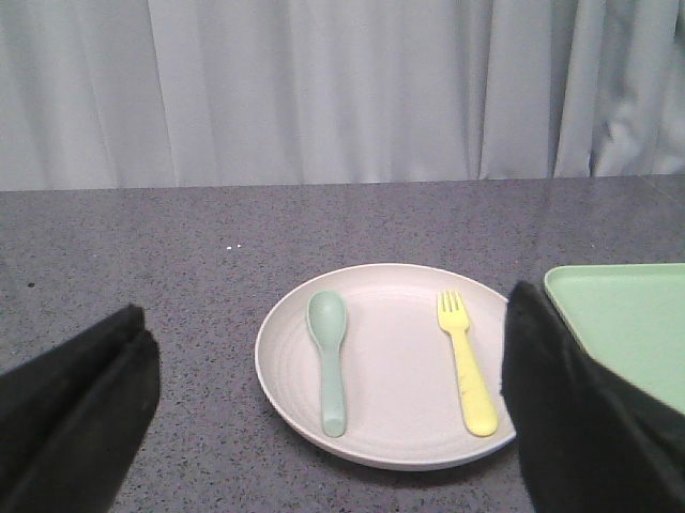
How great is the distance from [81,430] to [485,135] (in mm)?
711

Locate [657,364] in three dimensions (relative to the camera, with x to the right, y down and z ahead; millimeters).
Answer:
(249, 105, 420)

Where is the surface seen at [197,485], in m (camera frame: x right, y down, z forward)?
(-0.093, 0.161, 0.337)

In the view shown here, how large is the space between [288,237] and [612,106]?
48.8 centimetres

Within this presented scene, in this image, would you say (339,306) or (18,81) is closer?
(339,306)

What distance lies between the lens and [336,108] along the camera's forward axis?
0.71 m

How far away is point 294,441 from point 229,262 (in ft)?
0.84

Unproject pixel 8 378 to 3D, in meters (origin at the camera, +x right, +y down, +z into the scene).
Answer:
(-0.046, 0.020, 0.073)

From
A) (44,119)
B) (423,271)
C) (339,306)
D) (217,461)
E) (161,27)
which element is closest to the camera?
(217,461)

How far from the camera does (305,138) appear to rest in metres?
0.73

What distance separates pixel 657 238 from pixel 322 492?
484 millimetres

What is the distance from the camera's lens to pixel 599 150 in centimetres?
76.4

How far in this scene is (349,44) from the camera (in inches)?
26.40

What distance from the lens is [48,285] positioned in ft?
1.78

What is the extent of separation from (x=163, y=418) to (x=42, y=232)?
1.238 feet

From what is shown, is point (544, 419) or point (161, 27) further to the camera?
point (161, 27)

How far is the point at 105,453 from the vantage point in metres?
0.08

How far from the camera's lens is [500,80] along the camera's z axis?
2.252 feet

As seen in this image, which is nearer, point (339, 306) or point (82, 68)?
point (339, 306)

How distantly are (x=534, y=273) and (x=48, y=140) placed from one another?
0.65m

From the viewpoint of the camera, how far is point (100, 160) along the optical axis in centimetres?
73.7

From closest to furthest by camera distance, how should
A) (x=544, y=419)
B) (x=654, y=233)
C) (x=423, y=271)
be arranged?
(x=544, y=419) < (x=423, y=271) < (x=654, y=233)

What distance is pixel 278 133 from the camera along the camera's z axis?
28.52 inches
